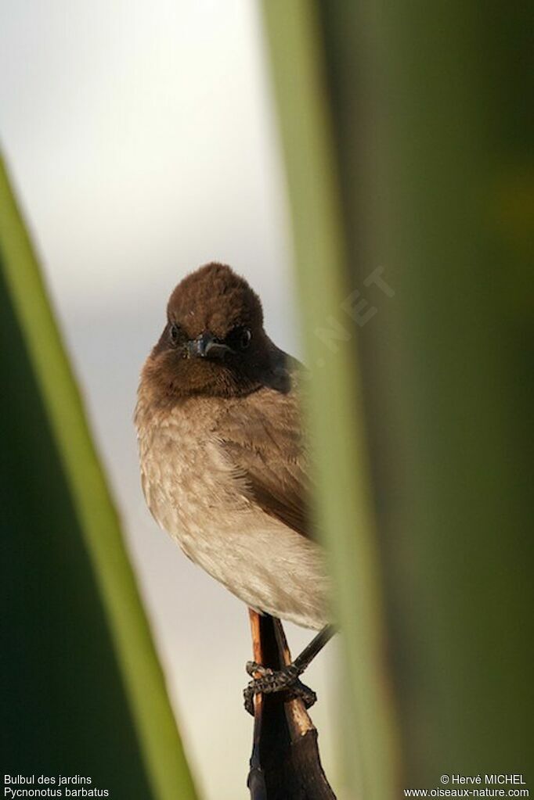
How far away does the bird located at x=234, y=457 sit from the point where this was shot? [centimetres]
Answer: 42.2 cm
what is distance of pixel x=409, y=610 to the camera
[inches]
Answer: 7.0 in
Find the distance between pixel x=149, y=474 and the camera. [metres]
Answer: 0.416 m
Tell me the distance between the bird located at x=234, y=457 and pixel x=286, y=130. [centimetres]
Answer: 24.6 cm
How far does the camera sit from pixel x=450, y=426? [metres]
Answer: 0.178 m
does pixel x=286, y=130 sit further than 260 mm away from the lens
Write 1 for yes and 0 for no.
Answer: 0
